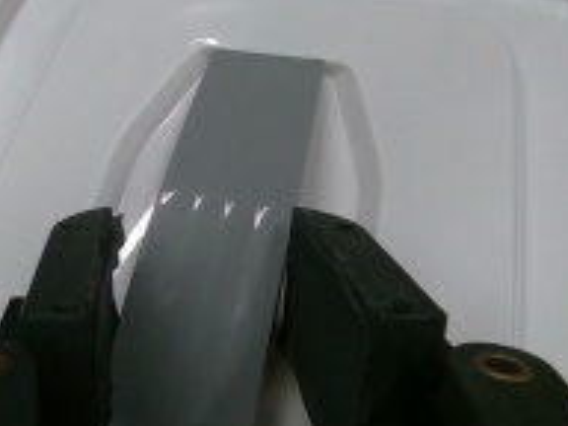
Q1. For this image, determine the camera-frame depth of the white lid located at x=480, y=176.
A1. 18.5 centimetres

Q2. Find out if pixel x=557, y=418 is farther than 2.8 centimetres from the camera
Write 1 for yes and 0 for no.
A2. 1

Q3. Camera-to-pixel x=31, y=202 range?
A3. 17.5 centimetres

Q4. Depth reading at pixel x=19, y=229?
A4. 17.1 centimetres

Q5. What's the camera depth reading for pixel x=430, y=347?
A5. 8.0 centimetres

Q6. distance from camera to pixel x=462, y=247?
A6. 17.4 centimetres

